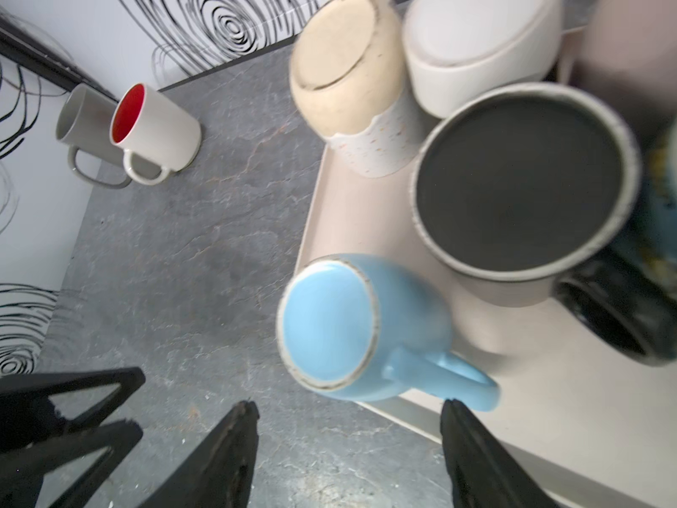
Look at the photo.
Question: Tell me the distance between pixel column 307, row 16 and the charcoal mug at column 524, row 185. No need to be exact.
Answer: approximately 40 centimetres

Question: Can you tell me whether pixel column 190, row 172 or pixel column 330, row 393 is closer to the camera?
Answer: pixel column 330, row 393

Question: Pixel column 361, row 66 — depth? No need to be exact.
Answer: approximately 17 centimetres

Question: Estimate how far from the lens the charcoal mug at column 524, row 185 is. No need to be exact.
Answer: approximately 11 centimetres

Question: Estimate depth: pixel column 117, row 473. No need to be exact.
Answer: approximately 36 centimetres

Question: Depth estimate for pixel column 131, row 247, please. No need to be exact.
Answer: approximately 47 centimetres

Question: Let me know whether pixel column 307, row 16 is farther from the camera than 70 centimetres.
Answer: no

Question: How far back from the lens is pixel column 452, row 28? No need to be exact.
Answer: approximately 13 centimetres

